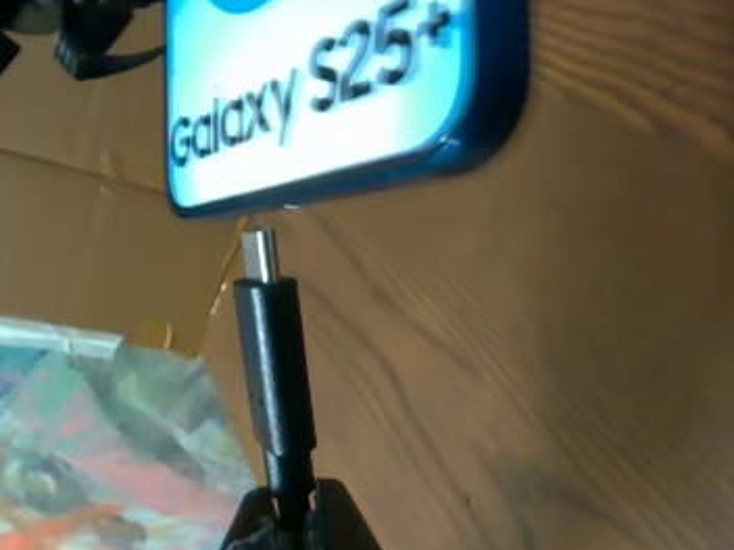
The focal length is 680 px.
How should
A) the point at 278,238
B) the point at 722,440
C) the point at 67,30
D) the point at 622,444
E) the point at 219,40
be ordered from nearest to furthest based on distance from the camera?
1. the point at 219,40
2. the point at 67,30
3. the point at 722,440
4. the point at 622,444
5. the point at 278,238

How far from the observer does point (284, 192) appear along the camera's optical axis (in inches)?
3.50

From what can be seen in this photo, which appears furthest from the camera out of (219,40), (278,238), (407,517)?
(278,238)

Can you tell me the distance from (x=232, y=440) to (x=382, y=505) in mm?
523

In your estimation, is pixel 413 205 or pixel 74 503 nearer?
pixel 413 205

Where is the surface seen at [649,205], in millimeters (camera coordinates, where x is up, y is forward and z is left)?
(38, 390, -151)

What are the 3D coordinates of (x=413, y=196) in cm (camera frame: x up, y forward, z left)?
(6.4, 56.3, -3.6)

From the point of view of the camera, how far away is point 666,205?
38.2 cm

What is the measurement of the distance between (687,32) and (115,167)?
0.56 metres

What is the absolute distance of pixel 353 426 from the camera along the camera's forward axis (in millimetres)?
566

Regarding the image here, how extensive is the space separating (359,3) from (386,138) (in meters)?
0.02

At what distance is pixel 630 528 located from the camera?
359 millimetres

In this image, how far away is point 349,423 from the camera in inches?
22.52

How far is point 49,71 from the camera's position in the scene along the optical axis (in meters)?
0.65

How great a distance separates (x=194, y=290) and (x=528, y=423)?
0.53 meters

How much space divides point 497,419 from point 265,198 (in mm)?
377

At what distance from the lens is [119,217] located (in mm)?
757

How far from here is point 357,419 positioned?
1.845ft

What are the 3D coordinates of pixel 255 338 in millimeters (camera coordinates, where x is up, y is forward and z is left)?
(-9, 91, 15)

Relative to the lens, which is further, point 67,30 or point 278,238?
point 278,238

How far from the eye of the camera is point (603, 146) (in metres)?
0.42

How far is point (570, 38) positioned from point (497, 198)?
0.11 meters

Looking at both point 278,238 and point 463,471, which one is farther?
point 278,238
